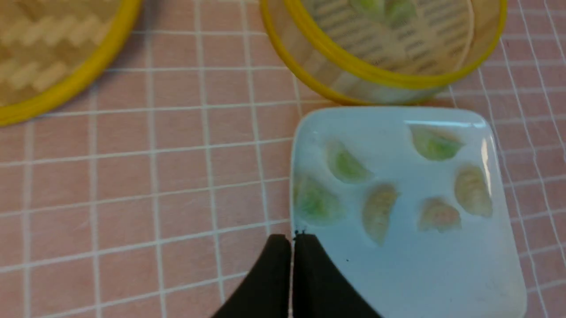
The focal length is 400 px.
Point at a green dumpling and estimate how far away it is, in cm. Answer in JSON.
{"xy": [316, 203], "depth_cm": 35.7}
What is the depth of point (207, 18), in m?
0.409
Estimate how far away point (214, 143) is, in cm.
37.6
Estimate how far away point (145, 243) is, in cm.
33.6
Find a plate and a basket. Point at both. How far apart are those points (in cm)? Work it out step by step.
Plate: at (420, 274), depth ≈ 39.6 cm
Basket: at (353, 79), depth ≈ 37.1 cm
Gap in the image plane ≈ 20.0 cm
Depth gap = 39.6 - 37.1 = 2.5 cm
Straight-line distance = sqrt(gap in the image plane^2 + depth gap^2) = sqrt(20.0^2 + 2.5^2) = 20.2 cm
